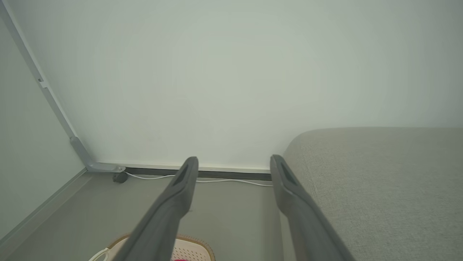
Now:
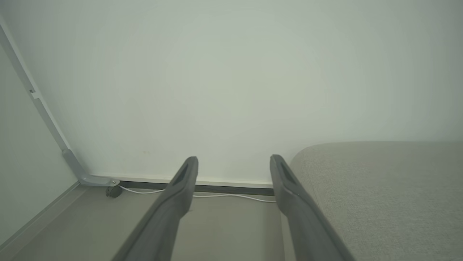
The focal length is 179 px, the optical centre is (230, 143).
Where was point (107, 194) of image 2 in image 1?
[114, 180]
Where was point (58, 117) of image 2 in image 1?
[66, 105]
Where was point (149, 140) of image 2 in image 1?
[154, 127]
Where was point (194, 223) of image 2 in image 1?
[197, 205]
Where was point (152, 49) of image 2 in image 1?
[157, 39]
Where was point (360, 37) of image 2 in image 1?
[354, 29]
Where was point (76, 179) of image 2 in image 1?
[84, 165]
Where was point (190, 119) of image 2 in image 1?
[193, 107]
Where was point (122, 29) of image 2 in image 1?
[129, 20]
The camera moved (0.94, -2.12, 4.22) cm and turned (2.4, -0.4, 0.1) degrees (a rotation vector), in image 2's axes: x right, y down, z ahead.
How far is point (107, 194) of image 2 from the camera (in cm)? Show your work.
Same point in image 1: (114, 180)
Lens distortion: small
With the camera's turn undone = (114, 180) rotated by (-2.4, 0.4, -0.1) degrees = (115, 188)
Shift in x = 115 - 107 = 8 px, too small to triangulate
Depth by eye ≈ 83.8 cm
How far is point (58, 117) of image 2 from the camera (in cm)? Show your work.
Same point in image 1: (66, 105)
Lens distortion: too large to triangulate
Depth by eye ≈ 74.5 cm
